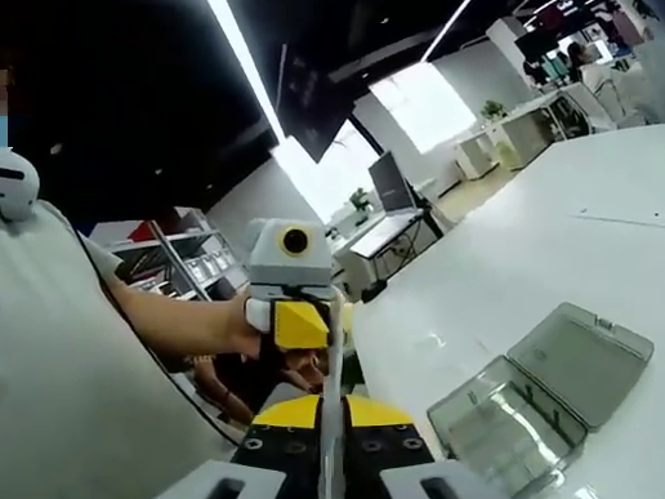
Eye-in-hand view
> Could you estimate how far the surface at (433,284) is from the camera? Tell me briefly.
The range from the camera to the surface at (433,284) is 0.652 m.
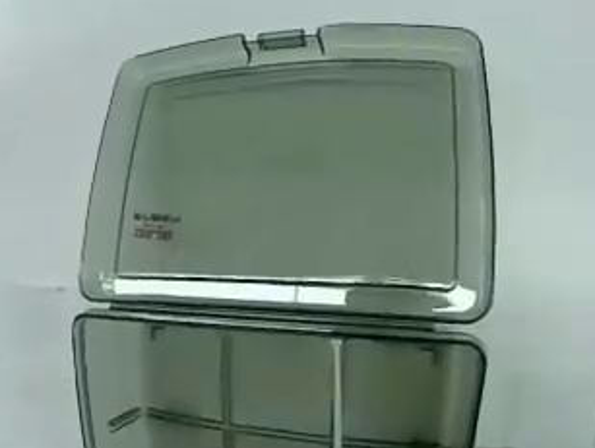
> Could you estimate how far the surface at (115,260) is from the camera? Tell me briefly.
The range from the camera to the surface at (115,260) is 0.167 m.
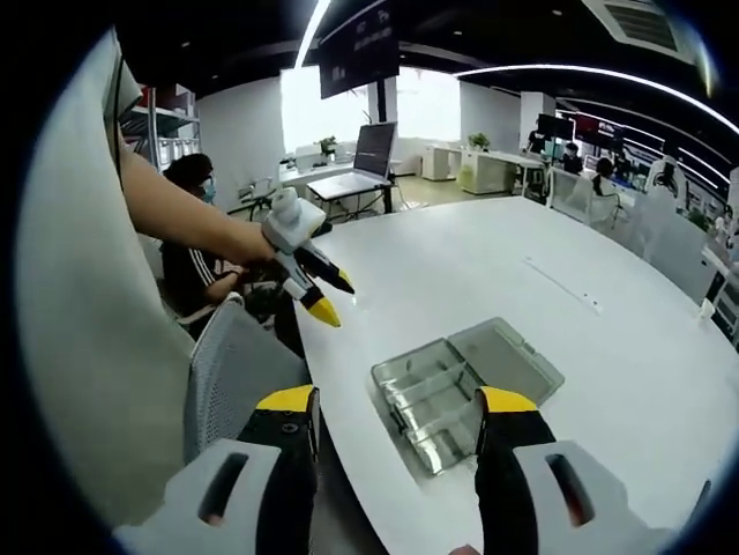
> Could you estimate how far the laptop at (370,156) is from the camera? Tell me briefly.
The range from the camera to the laptop at (370,156) is 0.959 m.
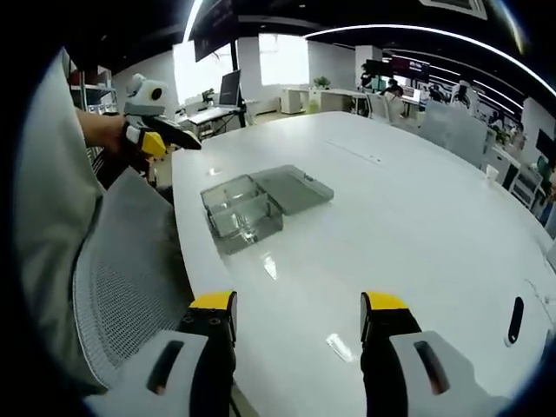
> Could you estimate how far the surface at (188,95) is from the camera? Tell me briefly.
The range from the camera to the surface at (188,95) is 3.212 m.
